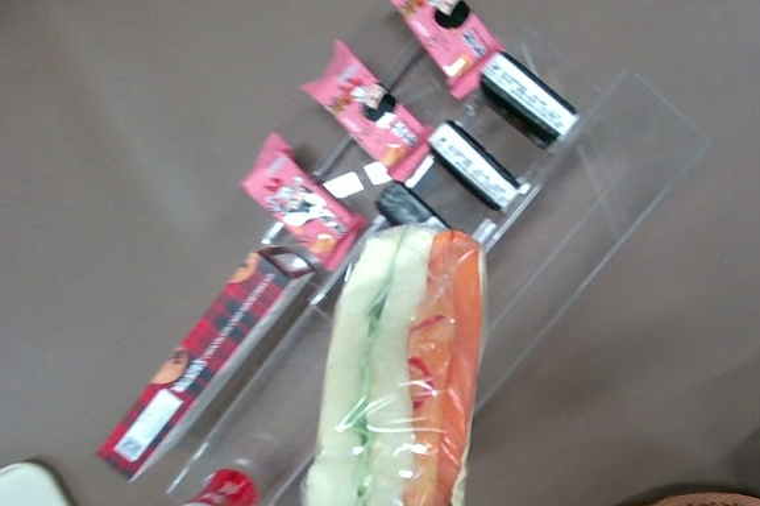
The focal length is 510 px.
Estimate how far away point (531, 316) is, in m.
0.523
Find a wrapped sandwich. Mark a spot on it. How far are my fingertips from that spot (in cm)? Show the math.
Where the fingertips would meet: at (395, 491), depth: about 15.5 cm
Wrapped sandwich: at (397, 422), depth: about 13.4 cm
Ahead = object depth - fingertip depth = 13.4 - 15.5 = -2.1 cm
Right of the fingertips: about 0.2 cm
Down from the fingertips: about -2.6 cm
Total distance = sqrt(ahead^2 + right^2 + down^2) = sqrt((-2.1)^2 + 0.2^2 + (-2.6)^2) = 3.3 cm
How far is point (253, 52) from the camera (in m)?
0.496
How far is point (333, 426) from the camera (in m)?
0.135
